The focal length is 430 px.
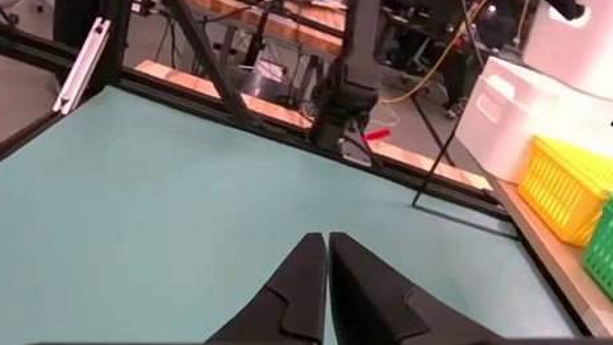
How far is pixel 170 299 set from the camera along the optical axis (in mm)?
370

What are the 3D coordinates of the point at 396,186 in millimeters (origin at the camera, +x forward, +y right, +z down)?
(725, 150, 23)

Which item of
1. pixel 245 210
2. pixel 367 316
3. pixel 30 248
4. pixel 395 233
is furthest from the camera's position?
pixel 395 233

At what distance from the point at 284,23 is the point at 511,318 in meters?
1.350

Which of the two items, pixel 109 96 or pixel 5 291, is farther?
pixel 109 96

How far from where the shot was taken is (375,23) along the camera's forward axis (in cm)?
66.0

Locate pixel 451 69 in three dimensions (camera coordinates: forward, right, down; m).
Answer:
(4.059, 1.351, -0.961)

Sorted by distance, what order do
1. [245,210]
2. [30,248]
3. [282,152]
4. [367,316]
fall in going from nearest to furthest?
[367,316] → [30,248] → [245,210] → [282,152]

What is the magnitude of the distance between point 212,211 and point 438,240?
0.333m

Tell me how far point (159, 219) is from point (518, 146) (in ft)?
1.323

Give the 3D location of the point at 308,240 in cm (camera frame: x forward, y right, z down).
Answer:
(10.1, 0.0, 1.6)

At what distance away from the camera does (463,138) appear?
0.608m

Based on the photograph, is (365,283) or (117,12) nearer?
(365,283)

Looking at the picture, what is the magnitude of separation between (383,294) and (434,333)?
0.014 m

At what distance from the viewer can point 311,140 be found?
0.724m

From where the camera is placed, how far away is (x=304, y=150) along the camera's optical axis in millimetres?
714

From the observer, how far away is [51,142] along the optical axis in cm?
49.9

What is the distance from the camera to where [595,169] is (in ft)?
1.554

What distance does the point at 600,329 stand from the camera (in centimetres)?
29.9

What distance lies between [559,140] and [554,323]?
24.6 centimetres

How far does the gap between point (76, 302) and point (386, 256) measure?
355 mm

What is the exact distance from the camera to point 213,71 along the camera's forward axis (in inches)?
26.57
